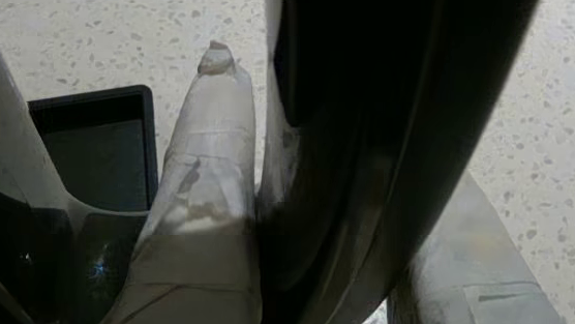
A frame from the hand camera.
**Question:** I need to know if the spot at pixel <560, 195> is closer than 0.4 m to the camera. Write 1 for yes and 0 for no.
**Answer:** 1

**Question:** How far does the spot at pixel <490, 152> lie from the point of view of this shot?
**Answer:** 0.241 m

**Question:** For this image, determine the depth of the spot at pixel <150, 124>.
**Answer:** 0.243 m

